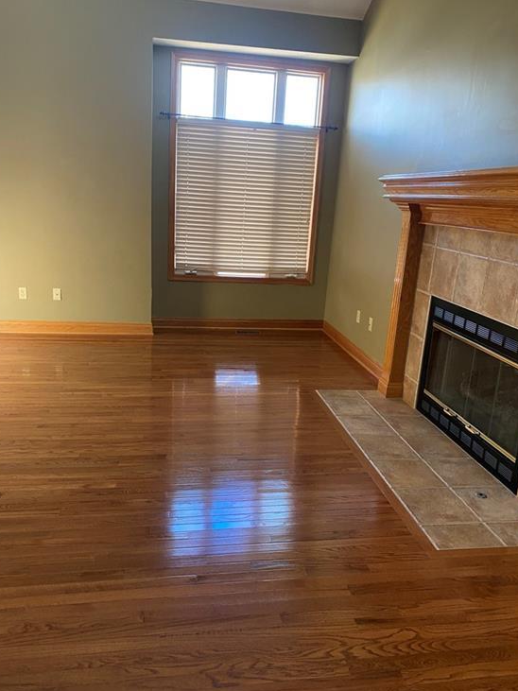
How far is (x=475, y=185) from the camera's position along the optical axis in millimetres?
2770

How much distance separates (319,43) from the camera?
5.00m

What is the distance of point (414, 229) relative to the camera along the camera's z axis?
3785mm

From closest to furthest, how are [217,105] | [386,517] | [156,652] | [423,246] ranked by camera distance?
[156,652]
[386,517]
[423,246]
[217,105]

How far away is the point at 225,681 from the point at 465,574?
3.58ft

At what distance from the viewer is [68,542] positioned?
2.30m

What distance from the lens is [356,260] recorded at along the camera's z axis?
5.07 m

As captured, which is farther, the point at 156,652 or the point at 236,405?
the point at 236,405

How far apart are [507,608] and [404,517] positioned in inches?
24.3

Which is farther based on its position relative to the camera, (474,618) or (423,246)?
(423,246)

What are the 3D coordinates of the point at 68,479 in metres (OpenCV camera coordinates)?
(-0.96, 0.68, 2.78)

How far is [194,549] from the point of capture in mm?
2308

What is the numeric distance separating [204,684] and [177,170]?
182 inches

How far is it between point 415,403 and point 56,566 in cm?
264

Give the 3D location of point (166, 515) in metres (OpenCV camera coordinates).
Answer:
(-0.42, 0.78, 2.53)

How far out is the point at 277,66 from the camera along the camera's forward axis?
523cm

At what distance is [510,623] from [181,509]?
4.68 feet

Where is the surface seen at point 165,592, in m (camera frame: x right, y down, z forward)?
(-0.35, 0.92, 2.06)

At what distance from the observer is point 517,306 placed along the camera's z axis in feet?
9.38

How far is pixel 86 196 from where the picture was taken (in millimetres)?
4966

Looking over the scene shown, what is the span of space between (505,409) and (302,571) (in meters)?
1.51

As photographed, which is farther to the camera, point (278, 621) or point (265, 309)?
point (265, 309)

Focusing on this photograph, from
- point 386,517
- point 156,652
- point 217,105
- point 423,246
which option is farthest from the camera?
point 217,105
